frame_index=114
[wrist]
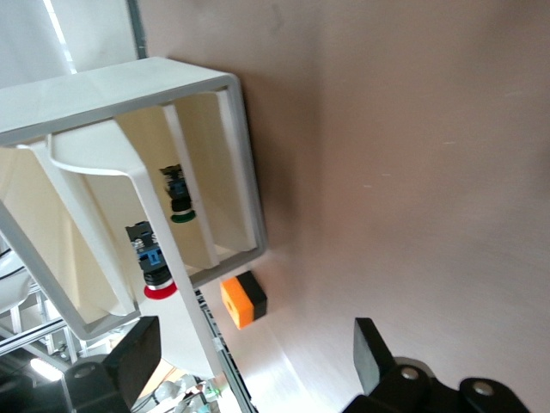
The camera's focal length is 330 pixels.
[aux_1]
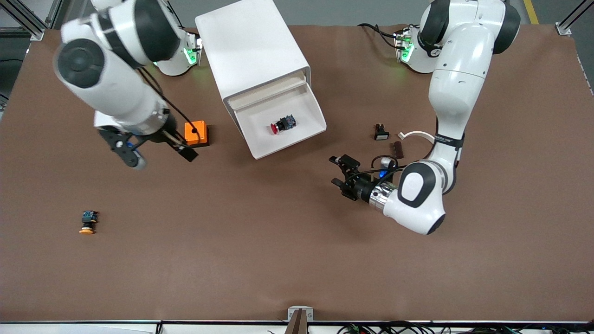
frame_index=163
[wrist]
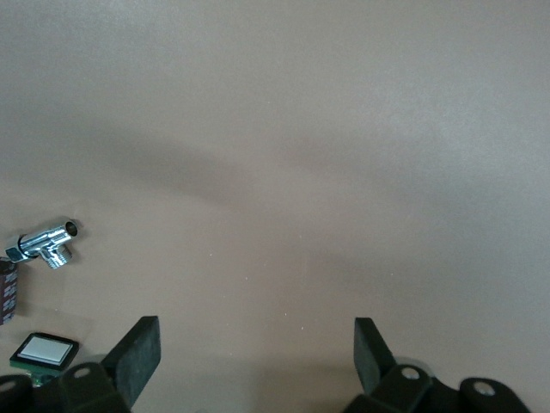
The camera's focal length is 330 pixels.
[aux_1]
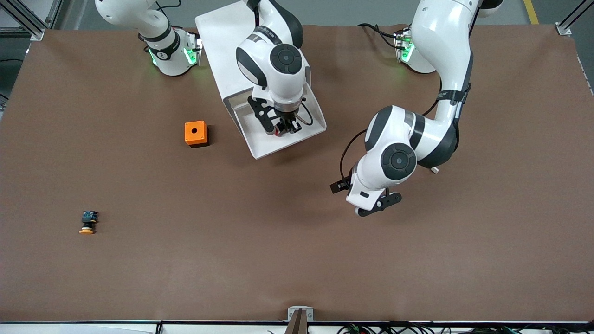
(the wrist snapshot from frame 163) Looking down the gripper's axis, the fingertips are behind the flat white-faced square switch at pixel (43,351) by 16.3 cm.
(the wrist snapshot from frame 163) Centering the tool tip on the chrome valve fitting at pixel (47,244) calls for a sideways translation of 19.5 cm to the left.
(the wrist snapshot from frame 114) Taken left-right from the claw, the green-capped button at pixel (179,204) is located 12.8 cm to the left.
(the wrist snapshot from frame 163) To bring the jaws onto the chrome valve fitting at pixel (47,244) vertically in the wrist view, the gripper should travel 2.0 cm up.
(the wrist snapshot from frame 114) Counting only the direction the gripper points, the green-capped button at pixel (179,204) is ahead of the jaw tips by 30.7 cm.
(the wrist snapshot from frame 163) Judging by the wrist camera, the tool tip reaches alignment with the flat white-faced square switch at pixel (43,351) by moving down.
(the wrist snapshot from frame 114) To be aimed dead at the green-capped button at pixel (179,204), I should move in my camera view up.
